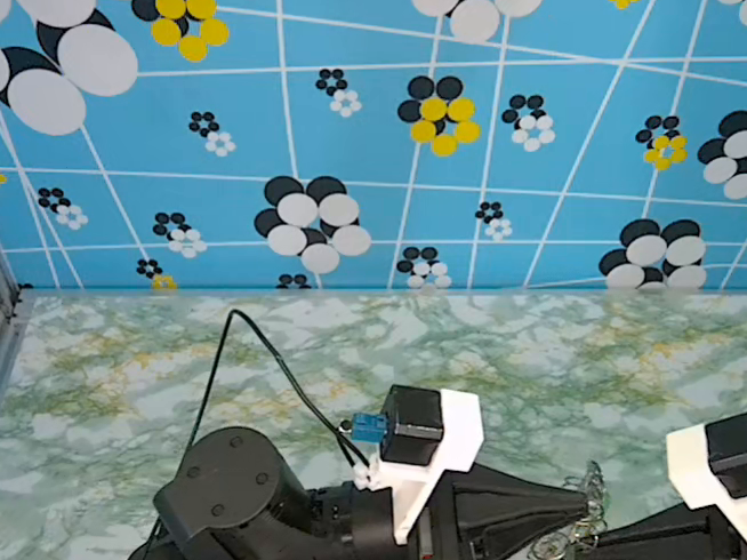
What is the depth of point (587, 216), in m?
1.158
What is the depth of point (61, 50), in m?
0.980
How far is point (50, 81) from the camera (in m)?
1.000
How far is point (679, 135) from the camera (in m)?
1.064
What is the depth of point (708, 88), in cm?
100.8
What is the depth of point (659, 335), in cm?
117.6
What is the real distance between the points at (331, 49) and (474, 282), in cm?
42.5
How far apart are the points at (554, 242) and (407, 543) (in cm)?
83.0
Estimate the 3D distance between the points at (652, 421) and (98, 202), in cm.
78.9
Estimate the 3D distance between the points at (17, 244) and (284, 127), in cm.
43.5
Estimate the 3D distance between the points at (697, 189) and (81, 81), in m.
0.800
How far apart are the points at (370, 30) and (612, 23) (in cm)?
27.3
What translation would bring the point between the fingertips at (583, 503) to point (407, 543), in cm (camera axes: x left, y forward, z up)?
10.2, -2.6, -1.8
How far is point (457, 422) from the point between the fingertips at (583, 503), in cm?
11.5
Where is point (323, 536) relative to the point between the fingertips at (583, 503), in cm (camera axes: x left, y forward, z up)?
14.8, -0.2, -1.9
